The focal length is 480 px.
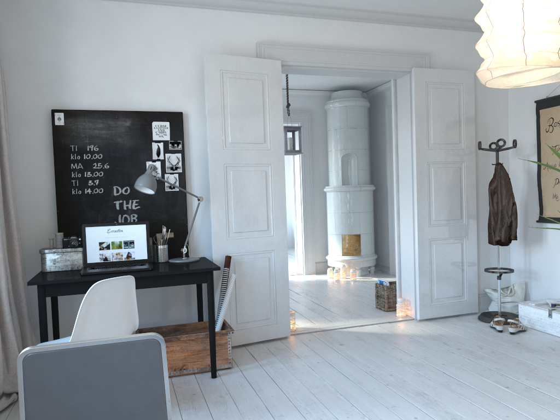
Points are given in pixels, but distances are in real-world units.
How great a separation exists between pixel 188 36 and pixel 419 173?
2.34 meters

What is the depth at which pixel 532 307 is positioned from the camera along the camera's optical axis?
4164mm

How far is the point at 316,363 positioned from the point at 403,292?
5.38 feet

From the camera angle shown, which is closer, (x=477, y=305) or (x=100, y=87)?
(x=100, y=87)

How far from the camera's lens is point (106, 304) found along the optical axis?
2529mm

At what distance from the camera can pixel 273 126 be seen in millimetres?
4028

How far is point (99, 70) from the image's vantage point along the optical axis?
368cm

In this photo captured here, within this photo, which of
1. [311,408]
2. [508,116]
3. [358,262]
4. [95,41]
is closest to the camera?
[311,408]

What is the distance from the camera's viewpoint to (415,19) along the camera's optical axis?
4425mm

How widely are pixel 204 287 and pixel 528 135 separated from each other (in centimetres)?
336

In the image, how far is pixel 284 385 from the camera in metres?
3.11

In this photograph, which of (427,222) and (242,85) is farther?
(427,222)

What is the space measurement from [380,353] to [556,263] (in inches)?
78.4

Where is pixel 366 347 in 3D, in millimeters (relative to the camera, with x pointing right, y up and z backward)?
(684, -1016, -3829)

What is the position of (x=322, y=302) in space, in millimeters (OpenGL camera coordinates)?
(485, -946, -5476)

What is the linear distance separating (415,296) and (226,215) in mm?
2026

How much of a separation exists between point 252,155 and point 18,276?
75.0 inches

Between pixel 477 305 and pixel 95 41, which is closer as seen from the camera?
pixel 95 41

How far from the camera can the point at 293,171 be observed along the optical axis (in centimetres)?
767

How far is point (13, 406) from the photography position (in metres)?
2.94

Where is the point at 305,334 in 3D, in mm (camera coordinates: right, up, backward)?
(228, -1013, -4254)

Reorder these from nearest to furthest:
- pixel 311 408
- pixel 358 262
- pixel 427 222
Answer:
1. pixel 311 408
2. pixel 427 222
3. pixel 358 262

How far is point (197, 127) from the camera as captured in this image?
3.92 meters
